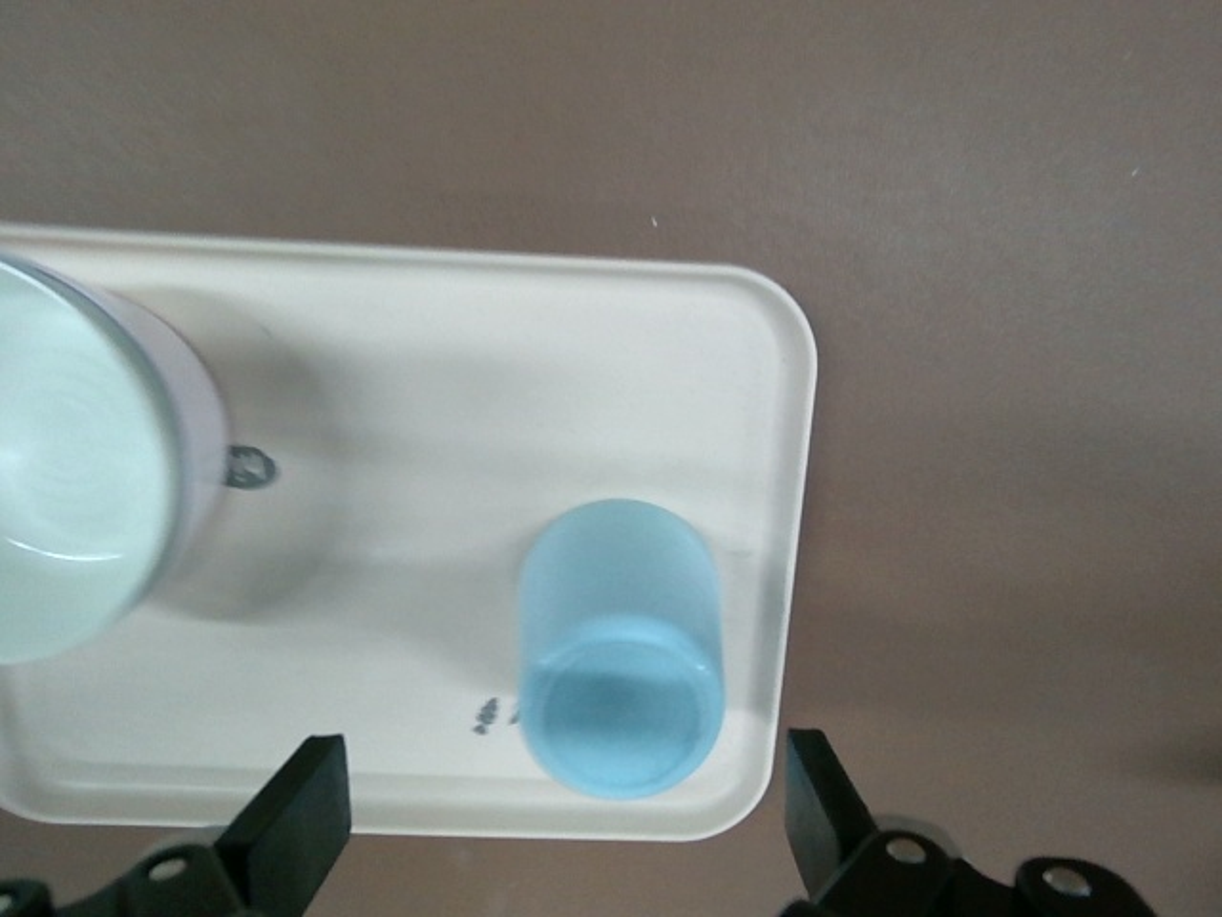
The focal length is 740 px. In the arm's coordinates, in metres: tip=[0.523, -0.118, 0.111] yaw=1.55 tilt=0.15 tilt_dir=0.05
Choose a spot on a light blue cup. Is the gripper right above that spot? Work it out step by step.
Light blue cup: at (621, 593)
Spot straight below the gripper: (576, 675)
Gap right in the image ≈ 0.013 m
Gap up in the image ≈ 0.013 m
Image right, in the arm's axes = (cos(yaw), sin(yaw)) = (cos(1.55), sin(1.55)) = (0.021, 1.000)
Image up, in the arm's axes = (-sin(yaw), cos(yaw)) = (-1.000, 0.021)
Move = gap right × image right + gap up × image up = 0.013 × (0.021, 1.000) + 0.013 × (-1.000, 0.021) = (-0.013, 0.013) m
New position = tip + move = (0.523, -0.118) + (-0.013, 0.013) = (0.510, -0.105) m
Length of the move = √((-0.013)² + 0.013²) = 0.018 m
Lined up (within 0.02 m)? 0.018 < 0.02, so yes
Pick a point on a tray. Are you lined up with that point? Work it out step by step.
Tray: at (440, 400)
Spot straight below the gripper: (576, 675)
Gap right in the image ≈ -0.049 m
Gap up in the image ≈ 0.061 m
Image right, in the arm's axes = (cos(yaw), sin(yaw)) = (cos(1.55), sin(1.55)) = (0.021, 1.000)
Image up, in the arm's axes = (-sin(yaw), cos(yaw)) = (-1.000, 0.021)
Move = gap right × image right + gap up × image up = -0.049 × (0.021, 1.000) + 0.061 × (-1.000, 0.021) = (-0.062, -0.048) m
New position = tip + move = (0.523, -0.118) + (-0.062, -0.048) = (0.461, -0.166) m
Length of the move = √((-0.062)² + (-0.048)²) = 0.078 m
Lined up (within 0.02 m)? 0.078 ≥ 0.02, so no
